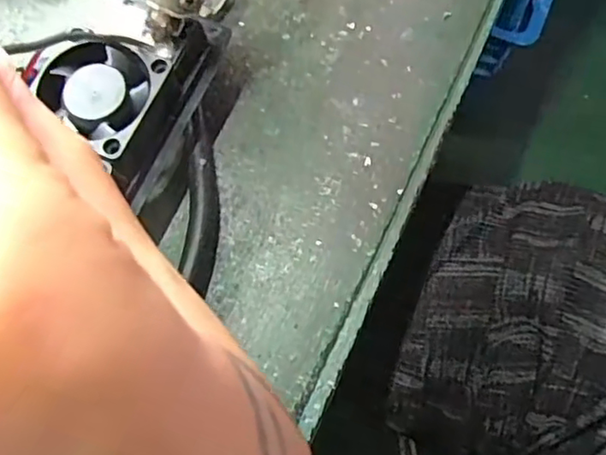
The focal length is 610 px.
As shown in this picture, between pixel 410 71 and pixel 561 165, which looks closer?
pixel 410 71

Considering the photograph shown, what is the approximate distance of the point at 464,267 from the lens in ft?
1.18

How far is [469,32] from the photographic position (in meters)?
0.27

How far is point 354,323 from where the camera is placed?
229 millimetres

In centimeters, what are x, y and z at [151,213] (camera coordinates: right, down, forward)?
(-5.9, -0.5, 23.8)

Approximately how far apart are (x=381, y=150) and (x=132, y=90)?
0.327 ft

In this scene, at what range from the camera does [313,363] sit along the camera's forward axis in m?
0.22

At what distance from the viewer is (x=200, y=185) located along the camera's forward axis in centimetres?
23.0

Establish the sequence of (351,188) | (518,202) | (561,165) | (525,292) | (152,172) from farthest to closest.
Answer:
(561,165) > (518,202) > (525,292) > (351,188) > (152,172)

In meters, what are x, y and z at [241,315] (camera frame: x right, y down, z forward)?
(-0.022, 0.032, 0.226)

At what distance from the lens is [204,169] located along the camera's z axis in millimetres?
232

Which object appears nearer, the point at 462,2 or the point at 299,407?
the point at 299,407

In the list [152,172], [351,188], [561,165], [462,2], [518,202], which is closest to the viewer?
[152,172]

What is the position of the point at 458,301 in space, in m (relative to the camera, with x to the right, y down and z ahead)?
(0.091, 0.043, 0.361)

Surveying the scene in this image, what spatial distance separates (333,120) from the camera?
9.94 inches

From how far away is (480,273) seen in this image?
0.36 m

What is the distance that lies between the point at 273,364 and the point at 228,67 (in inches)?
4.91

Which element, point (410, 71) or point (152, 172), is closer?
point (152, 172)

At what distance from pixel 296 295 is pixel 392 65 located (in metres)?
0.11

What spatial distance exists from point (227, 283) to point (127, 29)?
4.09 inches

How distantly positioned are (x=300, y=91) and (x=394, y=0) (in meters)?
0.06

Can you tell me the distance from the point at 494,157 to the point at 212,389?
3.670 ft

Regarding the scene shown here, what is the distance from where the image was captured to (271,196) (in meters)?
0.24
